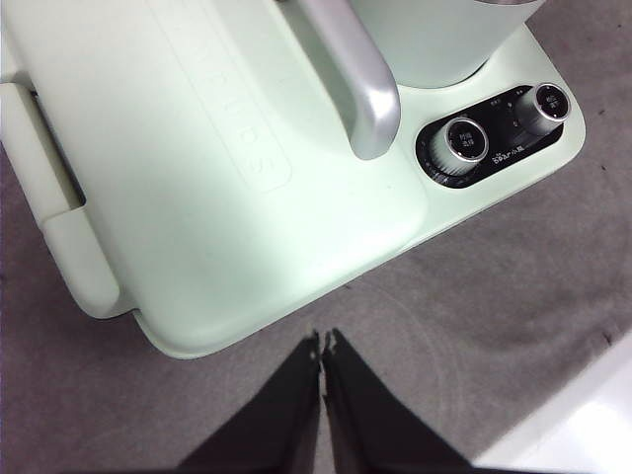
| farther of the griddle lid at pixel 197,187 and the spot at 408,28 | the spot at 408,28 |
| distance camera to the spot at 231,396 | 28.1 centimeters |
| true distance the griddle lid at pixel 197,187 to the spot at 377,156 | 9.8 centimeters |
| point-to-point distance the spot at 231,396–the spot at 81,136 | 17.2 centimeters |
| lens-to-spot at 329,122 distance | 25.1 centimeters |
